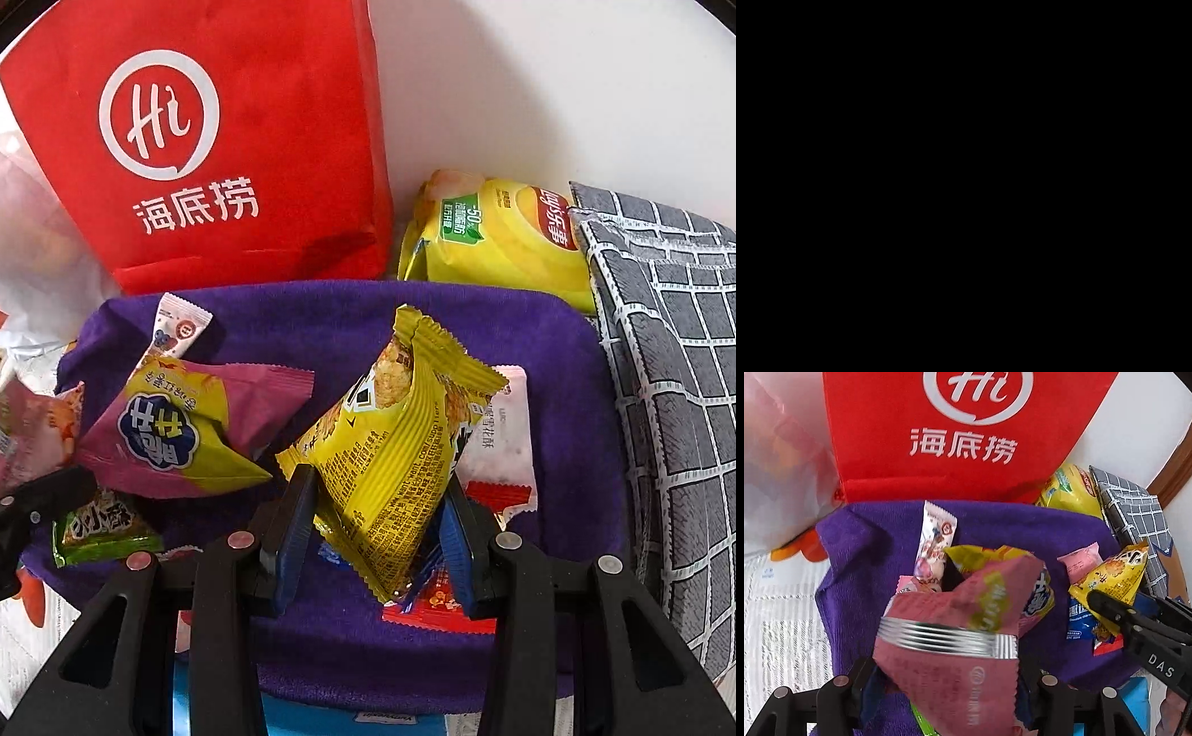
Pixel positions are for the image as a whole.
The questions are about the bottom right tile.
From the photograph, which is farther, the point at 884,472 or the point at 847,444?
the point at 884,472

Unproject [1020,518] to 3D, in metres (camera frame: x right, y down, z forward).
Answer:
(0.058, -0.040, 0.234)

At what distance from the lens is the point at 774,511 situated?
0.132 metres

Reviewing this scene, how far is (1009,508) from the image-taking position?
22.3 cm

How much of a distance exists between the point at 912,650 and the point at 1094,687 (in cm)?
20.0

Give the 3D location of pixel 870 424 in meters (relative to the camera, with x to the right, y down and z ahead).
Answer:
(-0.071, -0.105, 0.134)

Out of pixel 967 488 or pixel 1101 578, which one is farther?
pixel 967 488

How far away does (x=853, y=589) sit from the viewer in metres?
0.138

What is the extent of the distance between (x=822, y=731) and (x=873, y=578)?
0.132 m

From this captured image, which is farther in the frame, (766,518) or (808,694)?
(766,518)

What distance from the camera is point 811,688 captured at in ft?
0.368

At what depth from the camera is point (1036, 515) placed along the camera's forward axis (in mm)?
238

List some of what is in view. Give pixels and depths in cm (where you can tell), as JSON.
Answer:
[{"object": "purple cloth", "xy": [866, 557], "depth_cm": 15.9}, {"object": "pink snack packet", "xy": [950, 656]}]

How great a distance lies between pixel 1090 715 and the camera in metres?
0.057

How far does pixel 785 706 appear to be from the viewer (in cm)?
4.0

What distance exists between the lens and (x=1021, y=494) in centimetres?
23.9

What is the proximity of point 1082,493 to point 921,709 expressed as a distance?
32.9 centimetres

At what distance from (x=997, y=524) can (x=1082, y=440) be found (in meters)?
0.257
